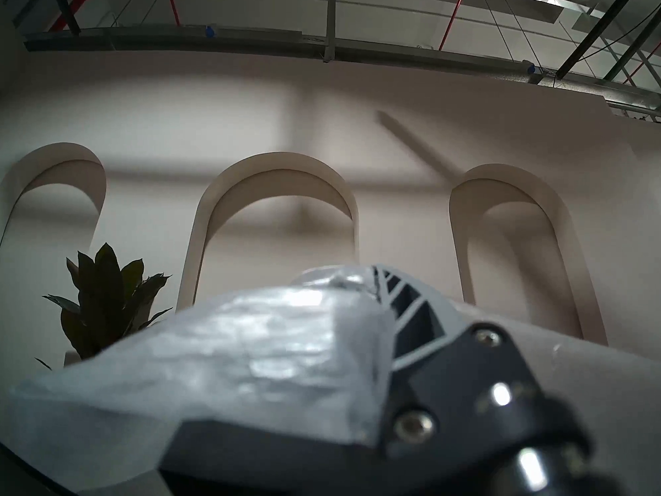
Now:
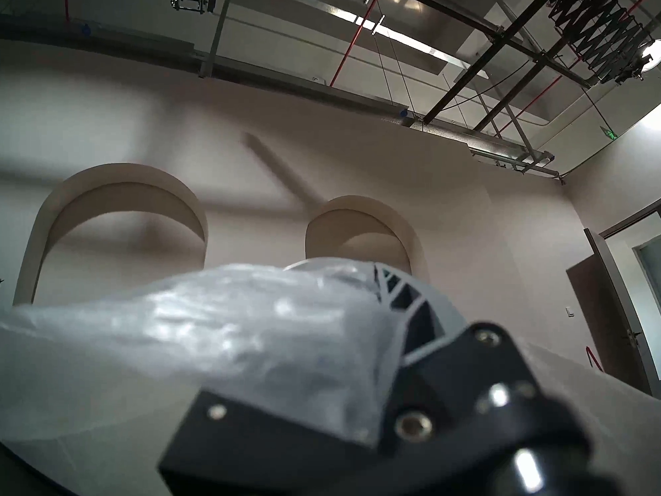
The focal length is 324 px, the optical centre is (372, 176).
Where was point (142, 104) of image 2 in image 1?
[278, 95]
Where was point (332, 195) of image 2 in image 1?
[469, 165]
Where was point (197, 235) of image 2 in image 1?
[346, 215]
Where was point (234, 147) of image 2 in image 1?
[368, 127]
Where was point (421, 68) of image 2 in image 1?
[536, 18]
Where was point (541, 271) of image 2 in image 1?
out of view
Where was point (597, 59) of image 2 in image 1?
out of view
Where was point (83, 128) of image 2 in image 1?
[228, 125]
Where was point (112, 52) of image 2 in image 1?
[239, 50]
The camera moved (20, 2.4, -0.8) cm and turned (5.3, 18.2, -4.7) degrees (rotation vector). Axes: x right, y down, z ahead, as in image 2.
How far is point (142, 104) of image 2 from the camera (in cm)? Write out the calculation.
In image 1: (278, 95)
Lens distortion: too large to triangulate
Estimated depth ~ 174.2 cm
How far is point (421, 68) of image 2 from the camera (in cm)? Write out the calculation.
In image 1: (536, 18)
Lens distortion: too large to triangulate
Estimated depth ~ 483.7 cm
